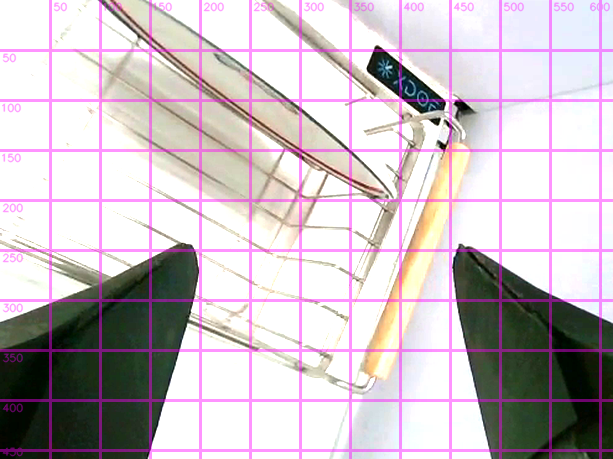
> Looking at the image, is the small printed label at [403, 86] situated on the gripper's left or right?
I'd say right.
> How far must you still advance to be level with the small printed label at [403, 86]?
Roughly 333mm.
